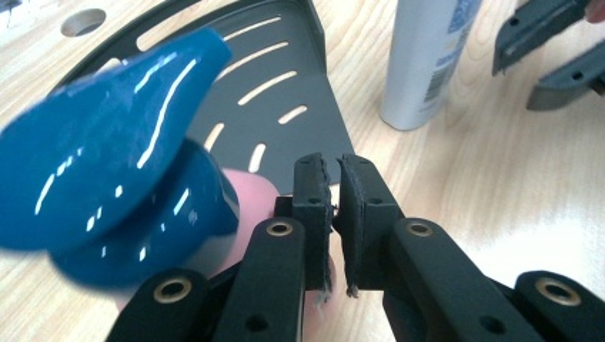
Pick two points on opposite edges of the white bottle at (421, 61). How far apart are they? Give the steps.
Real size: about 3.8 cm
Opposite edges: (389, 57), (454, 67)
Size in the image = sqrt((454 - 389)^2 + (67 - 57)^2) = 66 px
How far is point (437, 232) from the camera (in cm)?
7.0
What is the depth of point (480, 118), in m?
0.220
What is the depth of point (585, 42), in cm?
24.7
